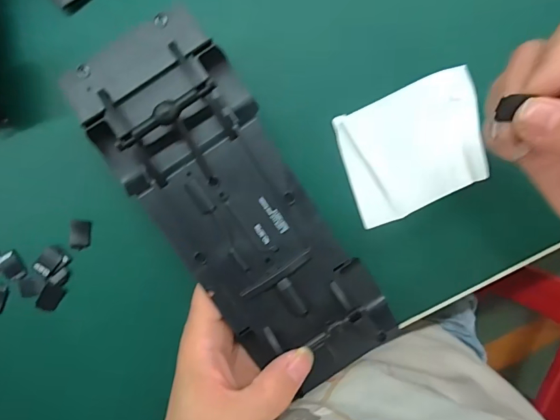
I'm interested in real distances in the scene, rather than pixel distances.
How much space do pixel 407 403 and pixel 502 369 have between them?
994 millimetres

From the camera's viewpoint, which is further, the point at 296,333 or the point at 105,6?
the point at 105,6

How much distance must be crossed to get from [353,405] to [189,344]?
0.325ft

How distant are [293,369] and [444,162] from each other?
0.483ft

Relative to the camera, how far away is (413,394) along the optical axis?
0.701 ft

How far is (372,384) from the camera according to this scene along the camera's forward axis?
233 mm

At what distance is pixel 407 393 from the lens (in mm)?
216

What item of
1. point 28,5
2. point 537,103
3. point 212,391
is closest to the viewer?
point 537,103

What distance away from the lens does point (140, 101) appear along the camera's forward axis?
0.193 meters

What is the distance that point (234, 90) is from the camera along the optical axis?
0.671ft

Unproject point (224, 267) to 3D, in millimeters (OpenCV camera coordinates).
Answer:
(-27, 28, 196)

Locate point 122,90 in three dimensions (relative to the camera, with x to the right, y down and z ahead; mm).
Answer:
(-75, -57, 192)

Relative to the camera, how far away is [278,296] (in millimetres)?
199

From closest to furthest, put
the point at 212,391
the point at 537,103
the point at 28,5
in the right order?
the point at 537,103
the point at 212,391
the point at 28,5

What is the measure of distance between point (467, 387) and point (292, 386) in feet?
0.574

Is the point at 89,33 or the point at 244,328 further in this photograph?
the point at 89,33

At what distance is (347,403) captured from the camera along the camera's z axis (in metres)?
0.227

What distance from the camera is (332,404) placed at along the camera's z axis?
0.756 ft

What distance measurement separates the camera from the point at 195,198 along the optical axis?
0.629 ft

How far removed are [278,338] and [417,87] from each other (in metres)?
0.163

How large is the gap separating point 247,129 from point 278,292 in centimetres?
8.0

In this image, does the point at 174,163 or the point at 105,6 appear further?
the point at 105,6

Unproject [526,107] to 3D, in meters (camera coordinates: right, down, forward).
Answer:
(0.091, -0.038, 0.150)
